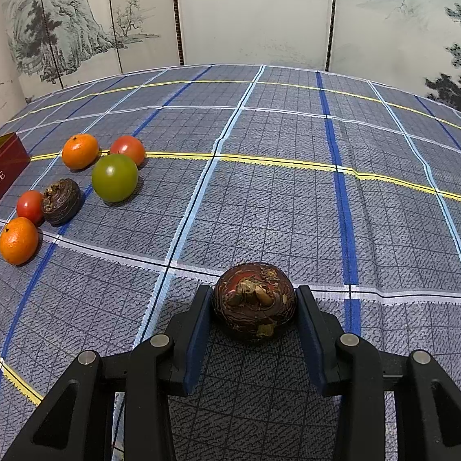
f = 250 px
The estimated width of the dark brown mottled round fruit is 36mm.
